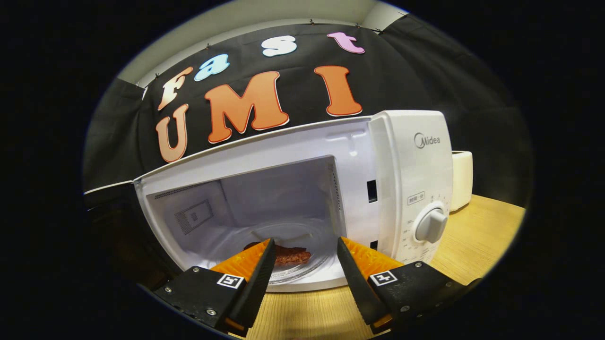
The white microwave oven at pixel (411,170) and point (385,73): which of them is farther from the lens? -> point (385,73)
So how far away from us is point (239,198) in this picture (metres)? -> 0.394
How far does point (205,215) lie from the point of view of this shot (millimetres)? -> 299
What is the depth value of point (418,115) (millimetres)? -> 88
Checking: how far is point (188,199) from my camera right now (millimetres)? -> 251
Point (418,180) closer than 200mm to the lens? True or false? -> true
